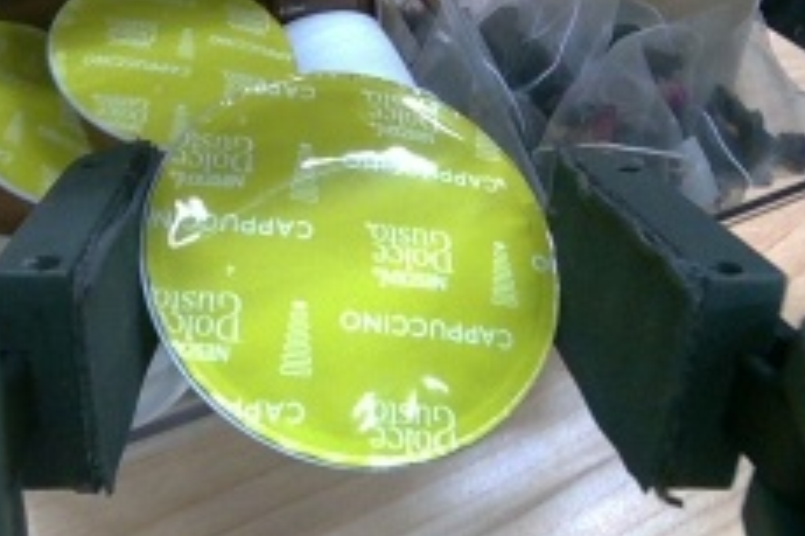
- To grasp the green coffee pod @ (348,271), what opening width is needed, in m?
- Side to side, the width of the green coffee pod @ (348,271) is about 0.051 m.
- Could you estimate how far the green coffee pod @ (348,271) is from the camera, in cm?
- The green coffee pod @ (348,271) sits 9.0 cm from the camera.
